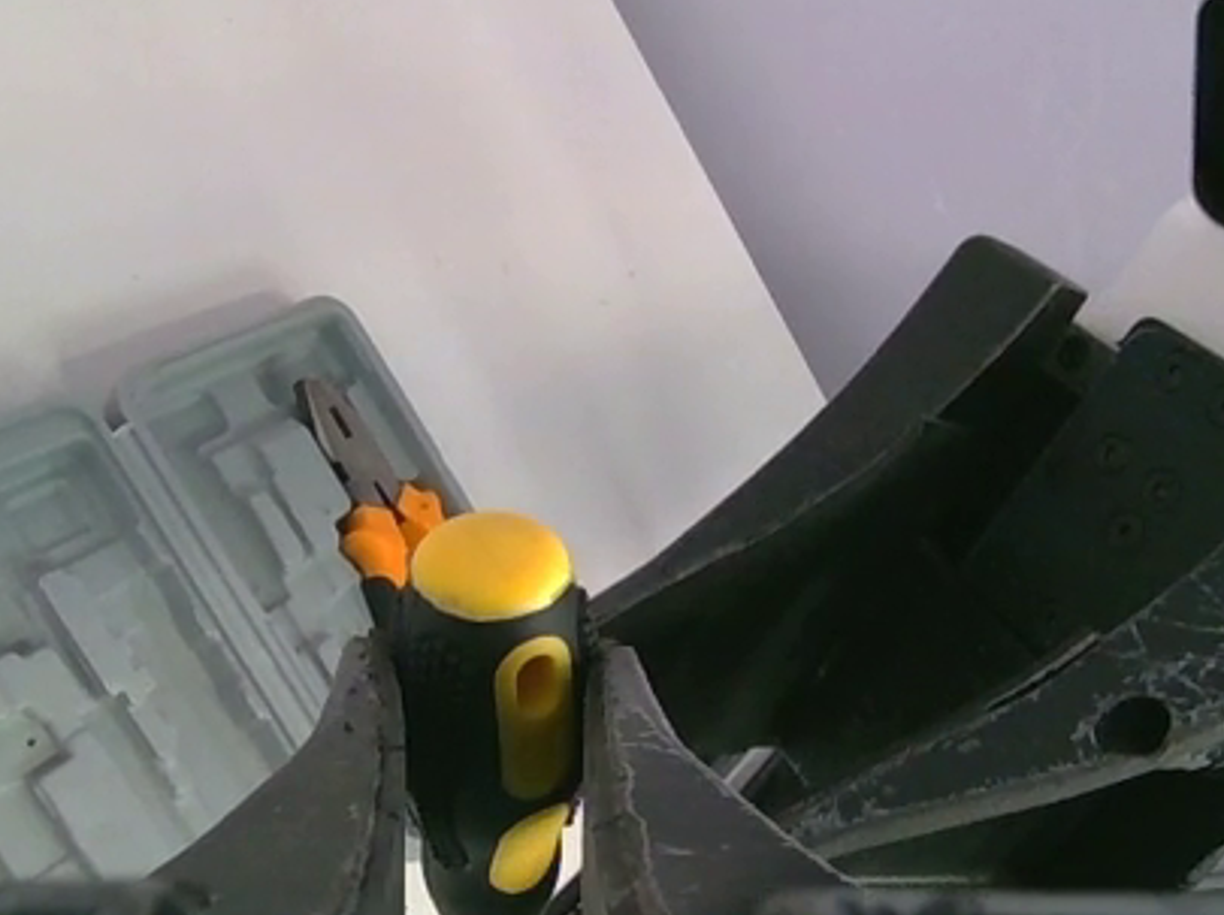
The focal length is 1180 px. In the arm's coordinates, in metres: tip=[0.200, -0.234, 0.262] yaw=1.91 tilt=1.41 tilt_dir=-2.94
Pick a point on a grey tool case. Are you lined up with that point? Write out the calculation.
Grey tool case: at (52, 632)
Spot straight below the gripper: (505, 673)
Offset right in the image ≈ 0.024 m (as if seen from straight overhead; perspective puts the point's pixel left of the landing spot)
Offset up in the image ≈ 0.089 m
Image right, in the arm's axes = (cos(yaw), sin(yaw)) = (cos(1.91), sin(1.91)) = (-0.333, 0.943)
Image up, in the arm's axes = (-sin(yaw), cos(yaw)) = (-0.943, -0.333)
Move = offset right * image right + offset up * image up = 0.024 * (-0.333, 0.943) + 0.089 * (-0.943, -0.333) = (-0.092, -0.007) m
Target = tip + move = (0.200, -0.234) + (-0.092, -0.007) = (0.108, -0.241) m
Distance to move = sqrt((-0.092)^2 + (-0.007)^2) = 0.092 m
Lined up (within 0.02 m)? 0.092 >= 0.02, so no
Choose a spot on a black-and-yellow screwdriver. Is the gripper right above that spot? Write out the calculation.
Black-and-yellow screwdriver: at (476, 602)
Spot straight below the gripper: (505, 673)
Offset right in the image ≈ -0.019 m
Offset up in the image ≈ -0.002 m
Image right, in the arm's axes = (cos(yaw), sin(yaw)) = (cos(1.91), sin(1.91)) = (-0.333, 0.943)
Image up, in the arm's axes = (-sin(yaw), cos(yaw)) = (-0.943, -0.333)
Move = offset right * image right + offset up * image up = -0.019 * (-0.333, 0.943) + (-0.002) * (-0.943, -0.333) = (0.008, -0.017) m
Target = tip + move = (0.200, -0.234) + (0.008, -0.017) = (0.208, -0.251) m
Distance to move = sqrt(0.008^2 + (-0.017)^2) = 0.019 m
Lined up (within 0.02 m)? 0.019 < 0.02, so yes
